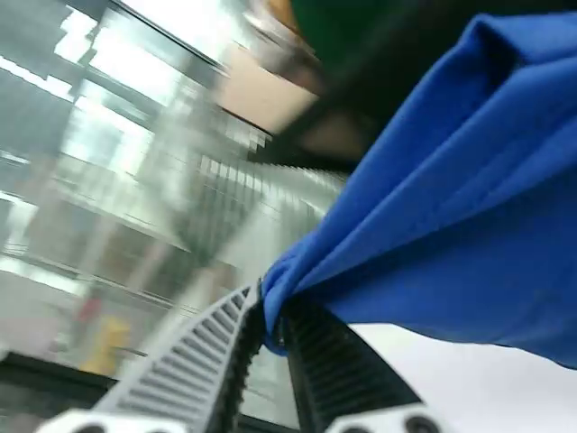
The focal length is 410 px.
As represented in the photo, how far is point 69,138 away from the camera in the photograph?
59.28 inches

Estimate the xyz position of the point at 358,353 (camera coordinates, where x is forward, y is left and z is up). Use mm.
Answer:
(96, -16, -32)

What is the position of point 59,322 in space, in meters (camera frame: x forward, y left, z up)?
(1.092, 0.615, -0.280)

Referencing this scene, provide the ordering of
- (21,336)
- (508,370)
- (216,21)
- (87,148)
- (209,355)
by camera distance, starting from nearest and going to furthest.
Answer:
(209,355) < (508,370) < (21,336) < (87,148) < (216,21)

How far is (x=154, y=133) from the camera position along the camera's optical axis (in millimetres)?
1707

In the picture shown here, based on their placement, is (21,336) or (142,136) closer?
(21,336)

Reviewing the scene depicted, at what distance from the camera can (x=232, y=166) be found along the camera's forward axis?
1770 mm

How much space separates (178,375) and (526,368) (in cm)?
42.0

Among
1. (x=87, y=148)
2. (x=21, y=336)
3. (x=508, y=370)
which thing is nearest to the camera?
(x=508, y=370)

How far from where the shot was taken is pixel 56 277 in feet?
3.850

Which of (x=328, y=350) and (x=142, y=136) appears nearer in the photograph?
(x=328, y=350)

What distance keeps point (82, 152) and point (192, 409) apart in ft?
5.286

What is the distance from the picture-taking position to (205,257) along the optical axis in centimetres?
142.4

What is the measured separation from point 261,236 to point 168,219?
0.350 metres

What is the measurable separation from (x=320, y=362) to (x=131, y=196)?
148.2 cm

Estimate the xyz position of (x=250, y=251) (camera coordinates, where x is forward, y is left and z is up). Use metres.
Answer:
(1.511, 0.149, -0.125)

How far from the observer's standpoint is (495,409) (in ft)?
1.340

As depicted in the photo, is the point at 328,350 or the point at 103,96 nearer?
the point at 328,350

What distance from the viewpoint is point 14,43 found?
170.7 cm

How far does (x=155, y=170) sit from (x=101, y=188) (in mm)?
223

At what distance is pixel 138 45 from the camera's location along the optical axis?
2109mm

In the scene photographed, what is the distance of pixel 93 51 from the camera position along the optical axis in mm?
1916

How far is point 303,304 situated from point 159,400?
49 mm
